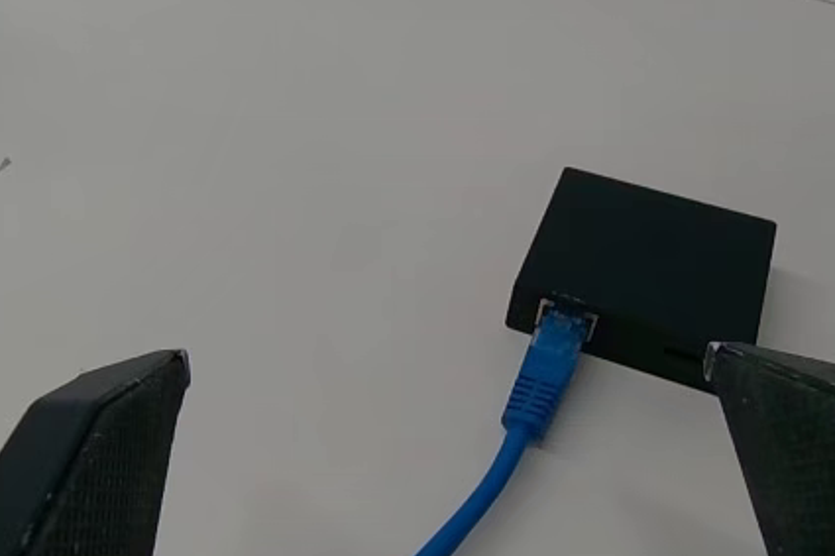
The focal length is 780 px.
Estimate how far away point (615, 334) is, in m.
0.17
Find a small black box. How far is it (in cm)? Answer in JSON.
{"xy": [670, 272], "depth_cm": 17.4}
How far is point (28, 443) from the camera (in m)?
0.07
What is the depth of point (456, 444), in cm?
16.9
